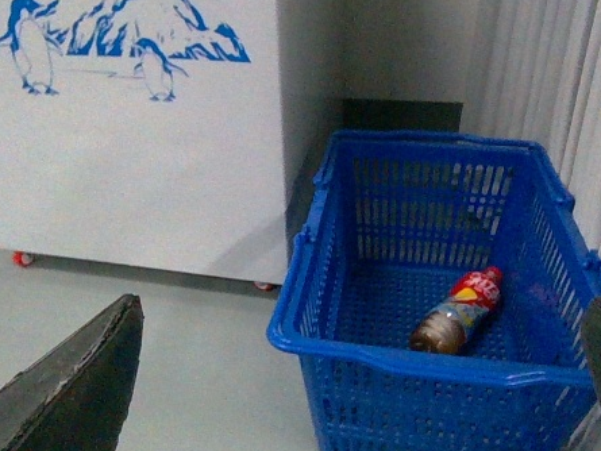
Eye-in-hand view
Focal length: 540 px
Q1. What's the 3D distance the point at (x=130, y=27) to the point at (x=404, y=423)? (Unit: cm)
A1. approx. 54.0 centimeters

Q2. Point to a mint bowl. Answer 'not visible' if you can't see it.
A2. not visible

Q3. Find the drink and give the pixel. Answer 'not visible' if you can't see it.
A3. (x=458, y=309)

